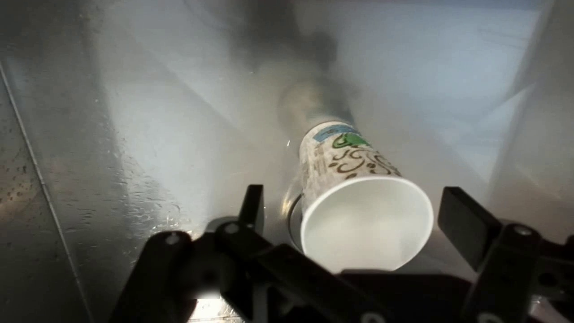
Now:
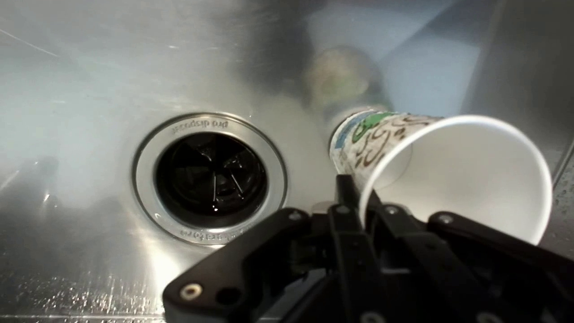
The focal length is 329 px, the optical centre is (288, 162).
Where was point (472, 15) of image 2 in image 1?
[536, 96]
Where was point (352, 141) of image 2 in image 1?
moved
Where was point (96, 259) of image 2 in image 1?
hidden
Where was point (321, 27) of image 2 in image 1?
[428, 114]
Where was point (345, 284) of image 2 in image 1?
on the gripper
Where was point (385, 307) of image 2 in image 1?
on the gripper
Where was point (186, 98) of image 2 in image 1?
hidden
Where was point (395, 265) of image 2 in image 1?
on the gripper
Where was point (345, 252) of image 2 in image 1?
on the gripper
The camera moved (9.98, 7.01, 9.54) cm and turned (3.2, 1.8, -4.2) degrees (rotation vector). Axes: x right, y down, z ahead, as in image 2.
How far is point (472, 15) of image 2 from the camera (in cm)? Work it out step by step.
Match in image 1: (536, 96)
Lens distortion: small
Corrected for the turn = (536, 96) rotated by (-3.2, -1.8, 4.2) degrees = (522, 134)
Disparity in y = 134 - 15 = 119 px
Pixels from centre = 134 - 162 = -28 px
Depth = (focal length * move down - pixels from centre * move ahead) / disparity = (329 * 7.01 - (-28) * 9.54) / 119 = (2306.29 - (-267.12)) / 119 = 2573.41 / 119 = 21.6 cm
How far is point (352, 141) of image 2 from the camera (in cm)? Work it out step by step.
Match in image 1: it moved, so can't triangulate
Depth ≈ 19.1 cm
